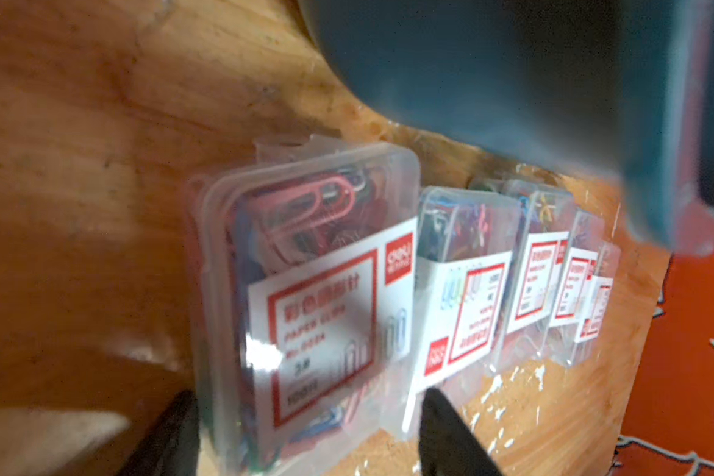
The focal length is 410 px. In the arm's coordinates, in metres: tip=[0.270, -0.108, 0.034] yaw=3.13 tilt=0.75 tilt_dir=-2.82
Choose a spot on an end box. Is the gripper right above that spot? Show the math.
End box: at (304, 307)
Going straight down, the gripper lands at: (307, 410)
Gap right in the picture ≈ -0.004 m
Gap up in the picture ≈ 0.028 m
Picture right, in the arm's axes = (cos(yaw), sin(yaw)) = (cos(3.13), sin(3.13)) = (-1.000, 0.012)
Picture up, in the arm's axes = (-sin(yaw), cos(yaw)) = (-0.012, -1.000)
Move = gap right · picture right + gap up · picture up = -0.004 · (-1.000, 0.012) + 0.028 · (-0.012, -1.000) = (0.004, -0.028) m
Goal = tip + move = (0.270, -0.108) + (0.004, -0.028) = (0.274, -0.136) m
Distance to move = √(0.004² + (-0.028)²) = 0.028 m
Lined up (within 0.02 m)? 0.028 ≥ 0.02, so no
